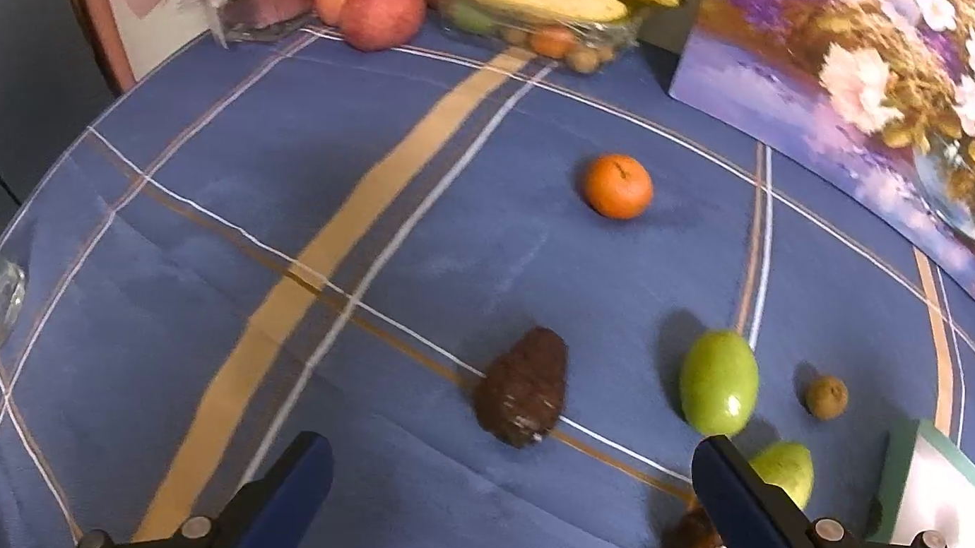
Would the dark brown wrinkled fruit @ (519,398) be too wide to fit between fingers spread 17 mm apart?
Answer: yes
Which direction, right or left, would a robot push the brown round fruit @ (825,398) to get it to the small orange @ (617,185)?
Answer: left
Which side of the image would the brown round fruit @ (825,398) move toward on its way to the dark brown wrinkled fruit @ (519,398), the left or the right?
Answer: left
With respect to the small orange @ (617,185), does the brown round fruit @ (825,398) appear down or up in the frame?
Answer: down
